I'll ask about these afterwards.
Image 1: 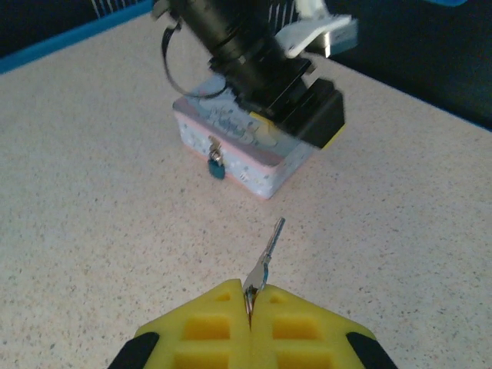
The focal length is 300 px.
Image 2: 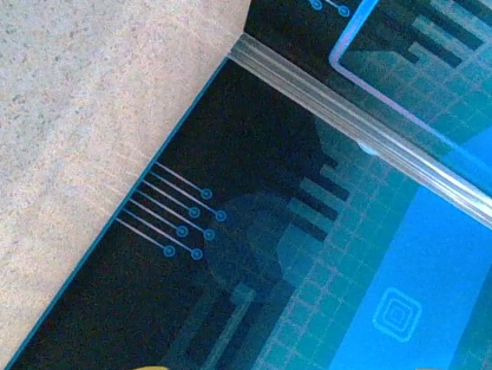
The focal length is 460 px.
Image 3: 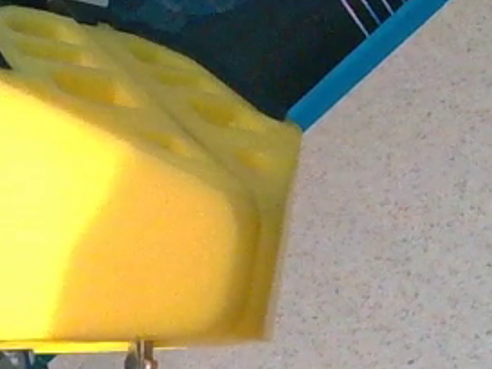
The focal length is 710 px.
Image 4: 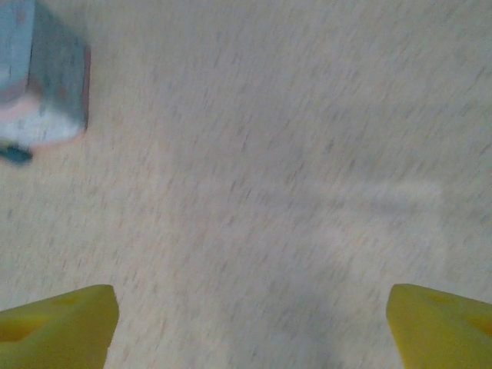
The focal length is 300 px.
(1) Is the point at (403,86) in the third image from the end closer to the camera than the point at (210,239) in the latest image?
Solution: no
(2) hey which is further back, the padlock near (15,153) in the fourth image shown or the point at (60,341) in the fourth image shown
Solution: padlock near (15,153) in the fourth image shown
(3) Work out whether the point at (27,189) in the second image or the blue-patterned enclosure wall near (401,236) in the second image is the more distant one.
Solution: blue-patterned enclosure wall near (401,236) in the second image
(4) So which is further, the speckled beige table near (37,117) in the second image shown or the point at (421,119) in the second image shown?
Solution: point at (421,119) in the second image shown
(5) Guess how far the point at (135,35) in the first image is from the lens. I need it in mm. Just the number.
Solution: 658
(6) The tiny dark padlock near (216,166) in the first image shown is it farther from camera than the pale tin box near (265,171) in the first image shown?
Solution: yes
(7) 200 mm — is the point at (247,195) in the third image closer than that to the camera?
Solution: yes
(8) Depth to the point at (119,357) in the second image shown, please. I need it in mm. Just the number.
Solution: 680
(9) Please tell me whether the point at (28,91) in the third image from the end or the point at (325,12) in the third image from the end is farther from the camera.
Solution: point at (325,12) in the third image from the end
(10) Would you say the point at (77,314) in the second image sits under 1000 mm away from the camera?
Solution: yes
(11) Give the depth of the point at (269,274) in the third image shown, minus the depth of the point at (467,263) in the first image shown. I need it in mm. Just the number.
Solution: -285
